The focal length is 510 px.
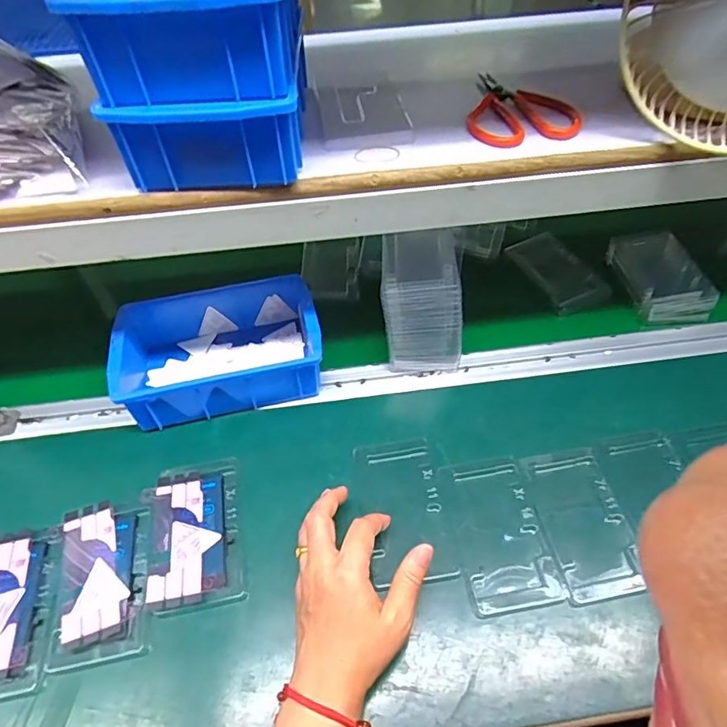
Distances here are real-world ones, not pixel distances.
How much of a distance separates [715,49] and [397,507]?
429mm

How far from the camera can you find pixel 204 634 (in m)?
0.40

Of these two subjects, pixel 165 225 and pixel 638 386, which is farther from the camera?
pixel 638 386

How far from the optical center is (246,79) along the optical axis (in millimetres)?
317

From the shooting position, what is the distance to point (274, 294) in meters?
0.57

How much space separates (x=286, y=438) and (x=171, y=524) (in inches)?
4.99

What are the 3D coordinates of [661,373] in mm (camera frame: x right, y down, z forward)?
(321, 10, 544)

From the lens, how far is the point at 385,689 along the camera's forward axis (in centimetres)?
37.2

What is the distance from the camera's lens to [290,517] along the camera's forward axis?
45.3 cm

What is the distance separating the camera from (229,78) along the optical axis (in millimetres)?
316

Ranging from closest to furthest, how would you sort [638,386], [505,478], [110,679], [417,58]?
[110,679] → [505,478] → [638,386] → [417,58]

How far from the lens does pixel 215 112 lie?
331mm

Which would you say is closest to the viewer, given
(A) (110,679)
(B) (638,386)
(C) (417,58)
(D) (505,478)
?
(A) (110,679)

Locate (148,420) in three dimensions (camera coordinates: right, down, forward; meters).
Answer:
(-0.211, 0.056, 0.494)

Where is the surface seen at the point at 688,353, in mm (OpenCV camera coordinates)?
(368, -11, 573)

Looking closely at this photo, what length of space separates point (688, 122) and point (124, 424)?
1.938ft

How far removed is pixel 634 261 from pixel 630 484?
14.74 inches

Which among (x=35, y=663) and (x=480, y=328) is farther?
(x=480, y=328)

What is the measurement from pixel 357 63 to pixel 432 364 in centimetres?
35.8

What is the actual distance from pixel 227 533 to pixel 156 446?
13.4 centimetres

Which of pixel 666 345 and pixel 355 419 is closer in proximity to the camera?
pixel 355 419

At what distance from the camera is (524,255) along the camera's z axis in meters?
0.66

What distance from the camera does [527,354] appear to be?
568mm
